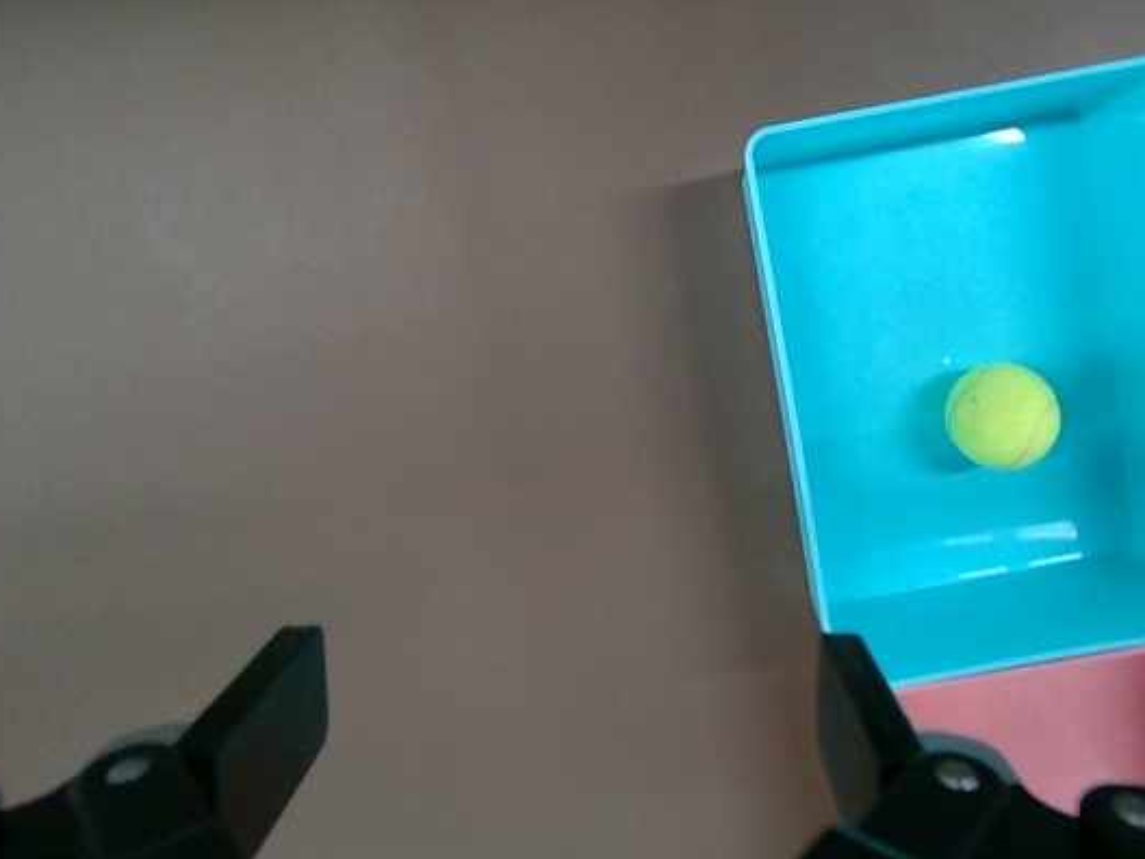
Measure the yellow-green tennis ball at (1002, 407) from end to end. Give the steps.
True size ≈ 6.4 cm
Edges: (1002, 363), (1002, 469)
Size in the image = 469 - 363 = 106 px
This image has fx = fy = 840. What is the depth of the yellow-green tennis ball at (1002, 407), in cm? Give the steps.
Depth = focal length * true size / size in the image = 840 * 6.4 / 106 = 50.7 cm
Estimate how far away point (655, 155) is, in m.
0.54
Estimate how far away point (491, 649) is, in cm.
56.9
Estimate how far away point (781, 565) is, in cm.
56.3
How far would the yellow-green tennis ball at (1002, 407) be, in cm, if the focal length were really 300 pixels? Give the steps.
Depth = focal length * true size / size in the image = 300 * 6.4 / 106 = 18.1 cm
